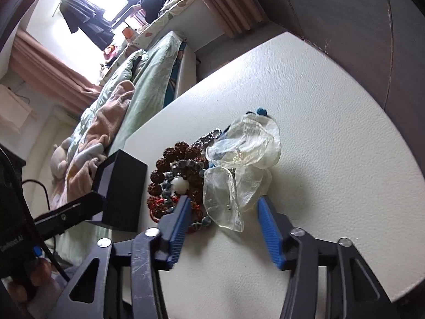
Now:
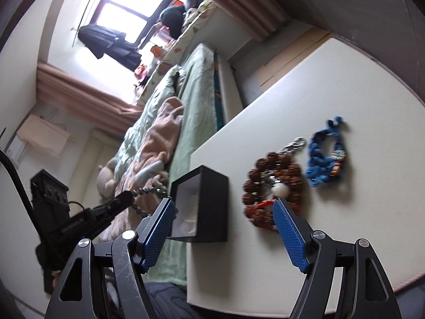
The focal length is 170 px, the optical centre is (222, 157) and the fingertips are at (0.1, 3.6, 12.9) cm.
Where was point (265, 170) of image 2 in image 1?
[173, 161]
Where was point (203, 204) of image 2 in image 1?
[113, 190]
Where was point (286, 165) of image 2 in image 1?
[192, 157]
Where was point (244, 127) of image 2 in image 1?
[171, 115]
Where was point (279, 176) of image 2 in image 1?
[181, 168]
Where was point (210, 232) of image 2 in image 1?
[119, 218]
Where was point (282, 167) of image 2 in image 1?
[186, 158]
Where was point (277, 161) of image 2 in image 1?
[184, 152]
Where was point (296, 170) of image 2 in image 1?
[200, 164]
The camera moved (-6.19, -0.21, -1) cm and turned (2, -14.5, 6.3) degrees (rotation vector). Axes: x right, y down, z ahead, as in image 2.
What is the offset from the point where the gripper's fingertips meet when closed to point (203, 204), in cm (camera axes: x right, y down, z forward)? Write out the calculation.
Match in image 1: (113, 190)
Lens distortion: too large to triangulate
Estimated depth ≈ 22.9 cm
Right of the camera ≈ -2.5 cm
Down from the camera ≈ 6.5 cm
Offset = (right, down, depth) - fingertips = (-2.5, 6.5, 22.9) - (0.1, 3.6, 12.9) = (-2.6, 2.9, 10.0) cm
Between the fingers? no
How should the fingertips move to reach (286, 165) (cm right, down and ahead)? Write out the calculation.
Match in image 1: (192, 157)
Lens distortion: too large to triangulate
Estimated depth ≈ 19.0 cm
Right of the camera ≈ 7.6 cm
Down from the camera ≈ 0.9 cm
Offset = (right, down, depth) - fingertips = (7.6, 0.9, 19.0) - (0.1, 3.6, 12.9) = (7.5, -2.7, 6.1) cm
Between the fingers? no
